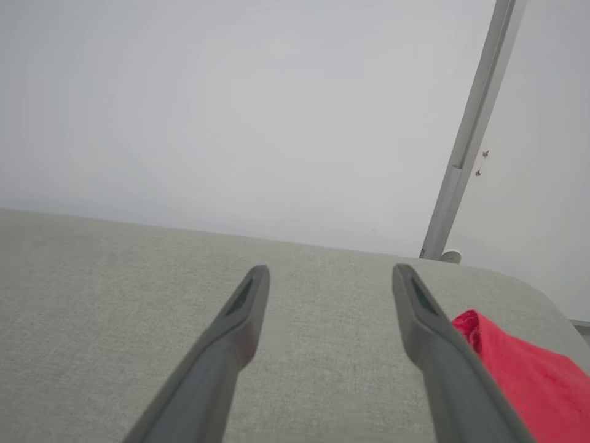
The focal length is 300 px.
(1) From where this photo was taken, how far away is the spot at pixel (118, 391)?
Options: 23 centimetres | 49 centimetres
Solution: 23 centimetres
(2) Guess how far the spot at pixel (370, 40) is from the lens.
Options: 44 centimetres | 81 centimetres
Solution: 44 centimetres
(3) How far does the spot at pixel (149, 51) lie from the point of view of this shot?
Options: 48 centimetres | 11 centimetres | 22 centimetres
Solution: 48 centimetres
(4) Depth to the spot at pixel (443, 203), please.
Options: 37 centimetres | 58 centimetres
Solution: 58 centimetres
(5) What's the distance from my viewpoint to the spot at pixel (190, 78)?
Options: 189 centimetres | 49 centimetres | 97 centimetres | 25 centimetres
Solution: 49 centimetres
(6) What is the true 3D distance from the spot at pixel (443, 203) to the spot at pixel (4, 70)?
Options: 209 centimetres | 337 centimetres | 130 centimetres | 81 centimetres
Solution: 81 centimetres
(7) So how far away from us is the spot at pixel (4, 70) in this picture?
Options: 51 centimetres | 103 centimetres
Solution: 51 centimetres
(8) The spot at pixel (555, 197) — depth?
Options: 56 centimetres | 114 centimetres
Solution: 56 centimetres
